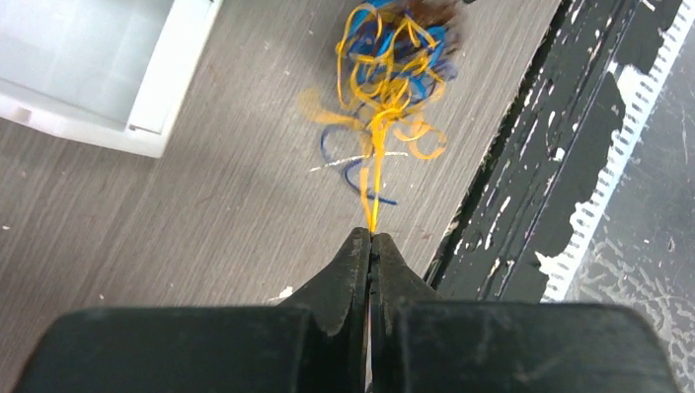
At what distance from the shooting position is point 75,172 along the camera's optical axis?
0.293 metres

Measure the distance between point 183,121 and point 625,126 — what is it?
384 millimetres

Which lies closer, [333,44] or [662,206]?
[333,44]

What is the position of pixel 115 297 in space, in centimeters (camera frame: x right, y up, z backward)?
(-16.3, -7.1, -31.0)

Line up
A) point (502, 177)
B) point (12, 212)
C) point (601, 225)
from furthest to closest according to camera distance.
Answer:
point (601, 225)
point (502, 177)
point (12, 212)

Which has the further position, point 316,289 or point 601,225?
point 601,225

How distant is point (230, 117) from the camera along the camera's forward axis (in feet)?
1.014

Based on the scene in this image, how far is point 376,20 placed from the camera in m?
0.316

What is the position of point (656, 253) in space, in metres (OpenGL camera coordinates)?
(0.312, -0.058, -0.409)

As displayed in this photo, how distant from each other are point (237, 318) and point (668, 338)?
543 millimetres

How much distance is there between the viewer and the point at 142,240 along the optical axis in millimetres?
308

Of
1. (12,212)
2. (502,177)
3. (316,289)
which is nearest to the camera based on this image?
(316,289)

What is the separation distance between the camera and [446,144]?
348 millimetres

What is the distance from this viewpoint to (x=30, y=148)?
286 millimetres

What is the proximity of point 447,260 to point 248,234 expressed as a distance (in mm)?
167

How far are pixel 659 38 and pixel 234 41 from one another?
381mm

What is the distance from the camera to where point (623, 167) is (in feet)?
1.268

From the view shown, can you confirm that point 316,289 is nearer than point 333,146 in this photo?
Yes

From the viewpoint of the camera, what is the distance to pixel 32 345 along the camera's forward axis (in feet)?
0.995

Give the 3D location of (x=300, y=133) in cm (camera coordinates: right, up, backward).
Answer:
(-3.5, 4.7, -32.1)

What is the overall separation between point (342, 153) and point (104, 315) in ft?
0.977

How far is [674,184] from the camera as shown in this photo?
403mm

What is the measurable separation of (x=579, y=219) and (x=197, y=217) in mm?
330
